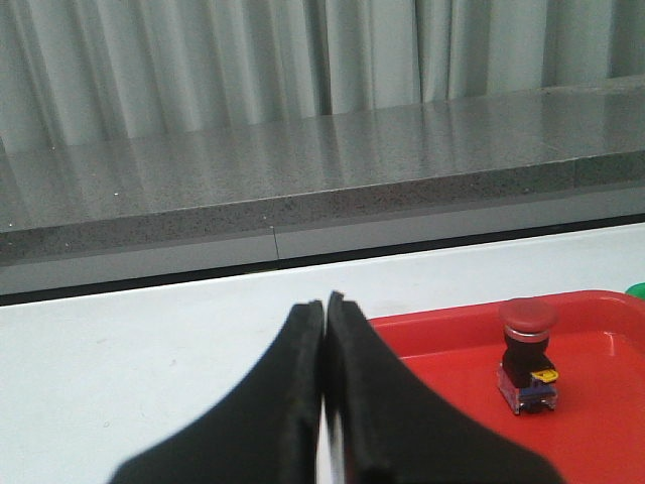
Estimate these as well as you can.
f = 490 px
Can you tell me whether the point at (x=382, y=174) or the point at (x=445, y=63) is closer to the camera?
=> the point at (x=382, y=174)
Estimate the distance between the camera and the point at (x=115, y=257). [centimetres] Round it. Spell it out.
=> sixty-three centimetres
I want to know how far the point at (x=348, y=326) is from the point at (x=382, y=174). [centimetres] Round it. Spell it out.
=> fifty-six centimetres
How far back from the lens is the point at (x=392, y=86), in centimetres? Round it. Spell it out.
=> one hundred eighteen centimetres
Tell me which of the point at (x=260, y=256) and the point at (x=567, y=67) sits nearer to the lens.
=> the point at (x=260, y=256)
